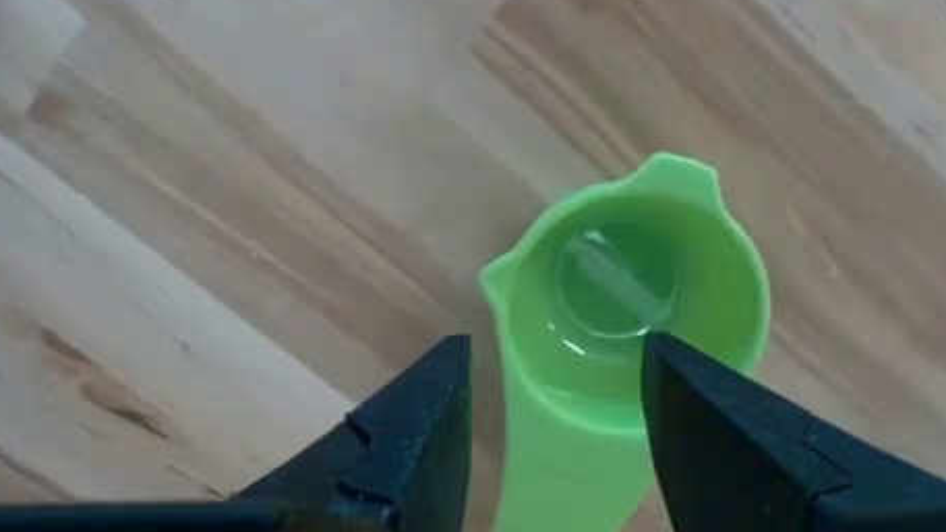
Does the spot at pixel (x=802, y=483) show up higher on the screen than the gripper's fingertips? No
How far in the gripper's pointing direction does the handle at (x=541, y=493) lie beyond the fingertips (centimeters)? About 5.1 cm
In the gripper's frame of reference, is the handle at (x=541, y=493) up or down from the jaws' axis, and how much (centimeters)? Down 7.0 cm
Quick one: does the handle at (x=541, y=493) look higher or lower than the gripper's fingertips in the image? Lower
